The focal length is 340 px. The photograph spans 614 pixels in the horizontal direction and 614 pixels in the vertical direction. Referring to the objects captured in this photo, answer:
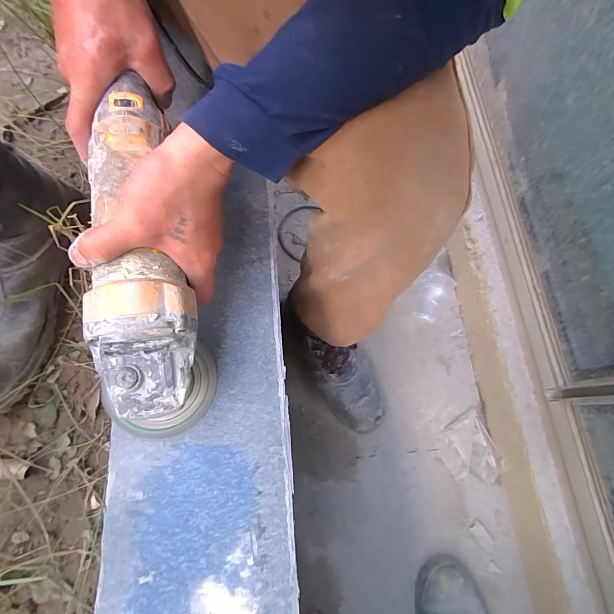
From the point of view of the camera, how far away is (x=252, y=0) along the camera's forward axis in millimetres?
266

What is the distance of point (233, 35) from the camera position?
0.271 meters

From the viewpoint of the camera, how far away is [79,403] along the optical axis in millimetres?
397

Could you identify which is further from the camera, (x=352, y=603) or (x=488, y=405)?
(x=488, y=405)

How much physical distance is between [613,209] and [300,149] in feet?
1.491

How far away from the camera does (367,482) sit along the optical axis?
2.057 feet

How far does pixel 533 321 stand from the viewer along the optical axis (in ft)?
1.950

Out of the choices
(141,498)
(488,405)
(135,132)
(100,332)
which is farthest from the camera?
(488,405)

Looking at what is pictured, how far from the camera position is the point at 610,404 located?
0.458 m

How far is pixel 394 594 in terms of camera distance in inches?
22.65

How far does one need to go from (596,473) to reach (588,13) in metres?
0.639

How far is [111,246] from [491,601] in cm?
76.9

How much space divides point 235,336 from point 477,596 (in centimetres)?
59.5

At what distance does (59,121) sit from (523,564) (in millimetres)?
1044

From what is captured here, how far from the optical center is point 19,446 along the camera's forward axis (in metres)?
0.382

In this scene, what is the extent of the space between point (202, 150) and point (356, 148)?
0.108 m

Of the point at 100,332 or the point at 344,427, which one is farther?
the point at 344,427

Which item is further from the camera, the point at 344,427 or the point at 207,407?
the point at 344,427

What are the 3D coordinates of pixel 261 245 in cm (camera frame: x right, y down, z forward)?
(-4.8, -6.4, 35.5)

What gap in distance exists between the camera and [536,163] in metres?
0.571

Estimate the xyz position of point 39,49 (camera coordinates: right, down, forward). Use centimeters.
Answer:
(-44.1, -42.4, 56.1)

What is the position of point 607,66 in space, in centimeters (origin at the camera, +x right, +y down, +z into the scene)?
(39.0, -31.2, 44.2)

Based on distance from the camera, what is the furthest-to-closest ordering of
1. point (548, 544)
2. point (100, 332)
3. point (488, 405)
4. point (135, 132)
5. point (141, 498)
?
point (488, 405)
point (548, 544)
point (141, 498)
point (135, 132)
point (100, 332)
